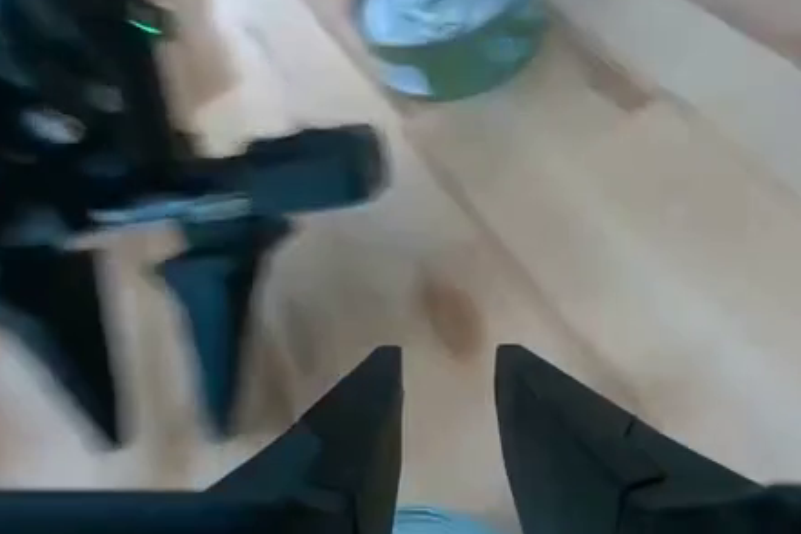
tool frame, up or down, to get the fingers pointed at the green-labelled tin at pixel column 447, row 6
up

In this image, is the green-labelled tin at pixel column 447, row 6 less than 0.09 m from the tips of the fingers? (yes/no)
no

